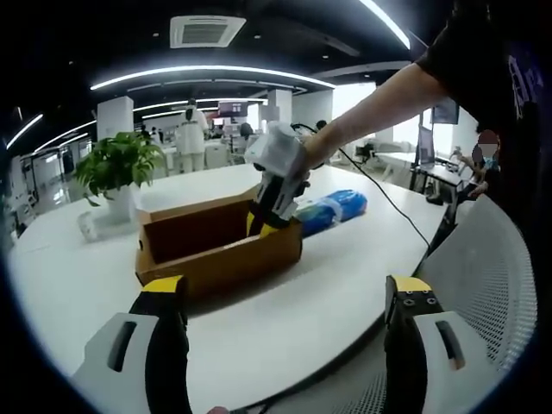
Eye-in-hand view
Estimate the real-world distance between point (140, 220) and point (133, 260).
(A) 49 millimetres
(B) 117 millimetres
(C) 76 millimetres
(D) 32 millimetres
(B)
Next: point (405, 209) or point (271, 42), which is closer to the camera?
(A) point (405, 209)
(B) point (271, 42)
(A)
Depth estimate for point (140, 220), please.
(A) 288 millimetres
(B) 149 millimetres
(A)
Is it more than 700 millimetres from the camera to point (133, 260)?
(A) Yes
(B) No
(B)
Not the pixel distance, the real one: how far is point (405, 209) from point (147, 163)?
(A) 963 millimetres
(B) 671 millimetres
(A)
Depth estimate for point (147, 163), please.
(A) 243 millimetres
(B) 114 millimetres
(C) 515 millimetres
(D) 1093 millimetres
(C)
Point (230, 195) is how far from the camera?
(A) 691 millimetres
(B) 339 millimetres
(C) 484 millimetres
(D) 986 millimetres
(A)
